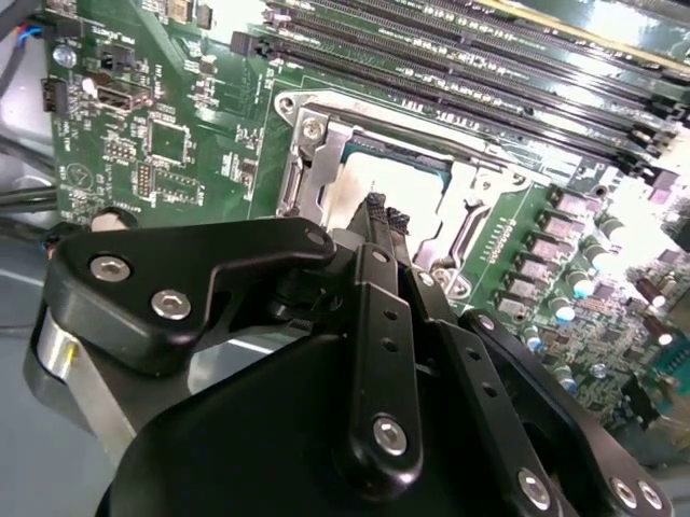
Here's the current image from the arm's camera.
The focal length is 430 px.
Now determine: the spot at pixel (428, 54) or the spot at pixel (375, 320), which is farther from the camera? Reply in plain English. The spot at pixel (428, 54) is more distant.
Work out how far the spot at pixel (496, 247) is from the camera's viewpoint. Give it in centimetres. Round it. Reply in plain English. The camera is 18 cm from the spot at pixel (496, 247).
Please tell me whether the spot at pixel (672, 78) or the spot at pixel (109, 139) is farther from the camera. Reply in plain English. Probably the spot at pixel (109, 139).
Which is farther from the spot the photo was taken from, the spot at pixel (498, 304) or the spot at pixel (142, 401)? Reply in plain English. The spot at pixel (498, 304) is further away.
